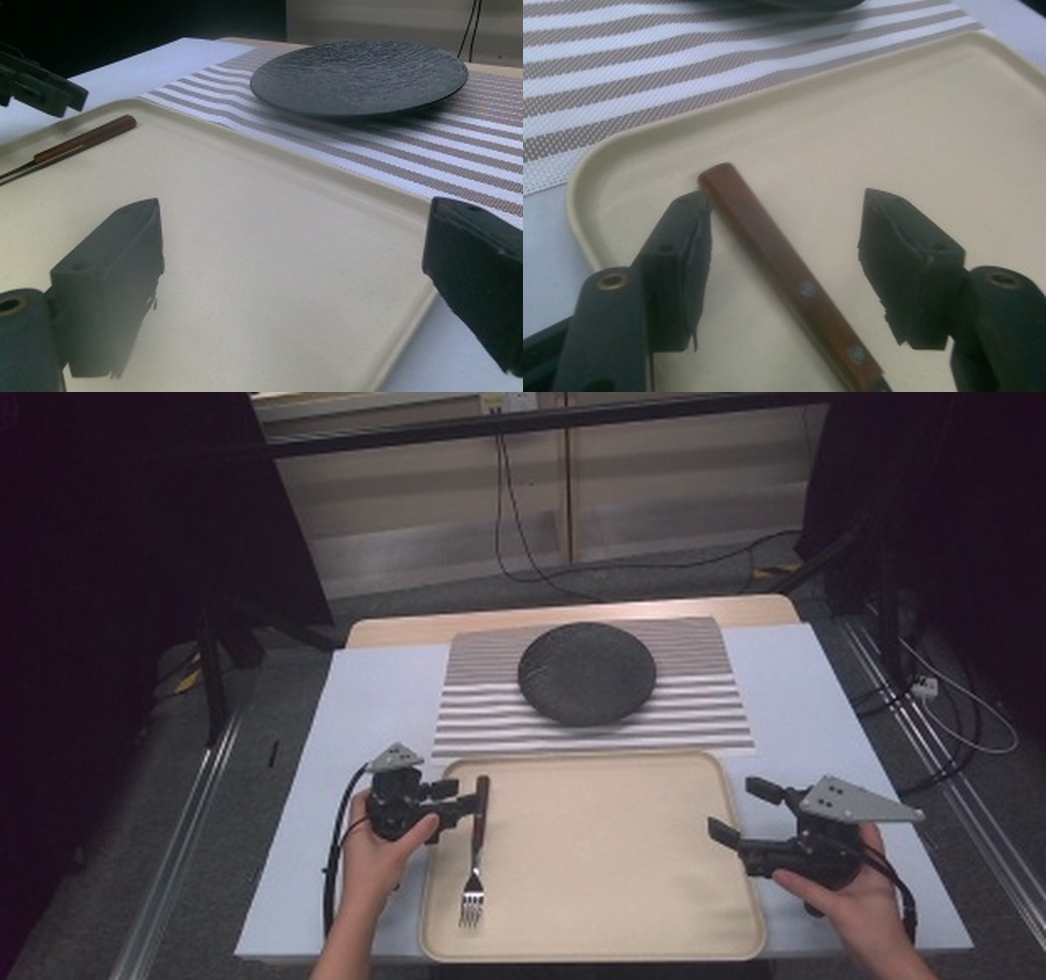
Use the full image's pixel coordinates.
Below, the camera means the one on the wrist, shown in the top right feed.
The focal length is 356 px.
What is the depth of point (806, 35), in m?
0.252
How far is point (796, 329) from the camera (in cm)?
13.0
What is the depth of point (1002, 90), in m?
0.288
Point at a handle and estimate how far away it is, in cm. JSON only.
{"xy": [790, 273], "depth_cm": 13.2}
